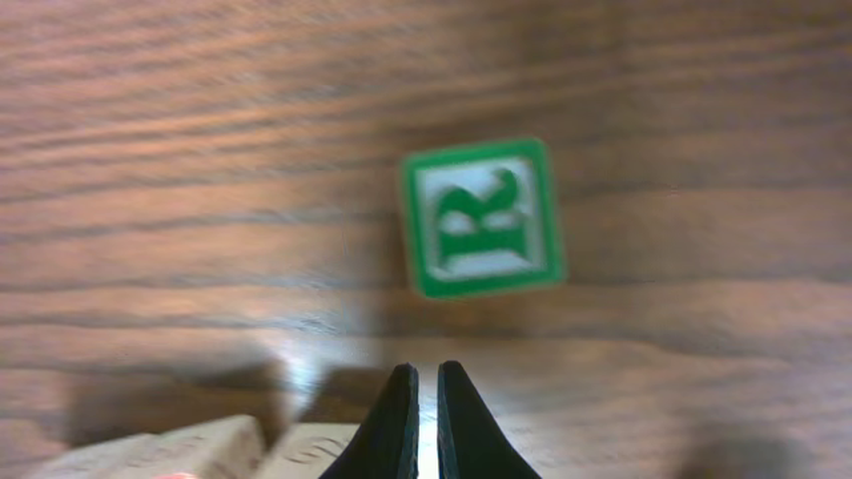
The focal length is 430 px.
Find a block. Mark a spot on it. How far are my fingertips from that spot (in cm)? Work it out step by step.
Where the fingertips would meet: pixel (420, 396), depth ~ 9.5 cm
Block: pixel (483, 245), depth ~ 8.9 cm
Forward = object depth - fingertip depth = 8.9 - 9.5 = -0.6 cm
Right of the fingertips ~ 1.3 cm
Down from the fingertips ~ -3.3 cm
Total distance = sqrt(forward**2 + right**2 + down**2) = sqrt((-0.6)**2 + 1.3**2 + (-3.3)**2) = 3.6 cm
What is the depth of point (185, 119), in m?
0.12
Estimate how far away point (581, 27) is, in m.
0.12
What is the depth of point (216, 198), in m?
0.12
